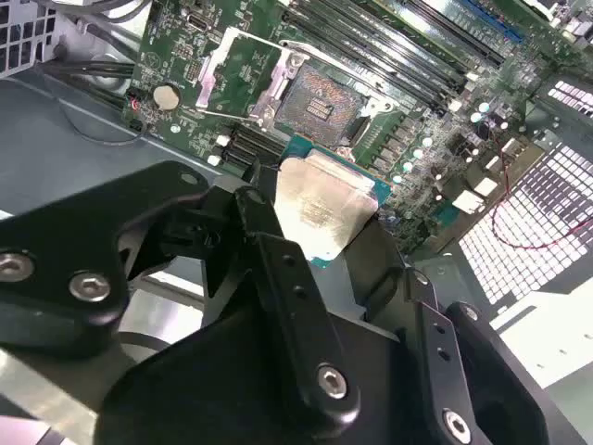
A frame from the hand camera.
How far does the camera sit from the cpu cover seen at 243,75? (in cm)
28.6 cm
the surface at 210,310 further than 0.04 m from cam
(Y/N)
Y
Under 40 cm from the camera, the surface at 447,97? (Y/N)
Y
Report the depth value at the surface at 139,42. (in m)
0.287 m
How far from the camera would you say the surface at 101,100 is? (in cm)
31.4 cm
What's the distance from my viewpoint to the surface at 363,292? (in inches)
5.2 in
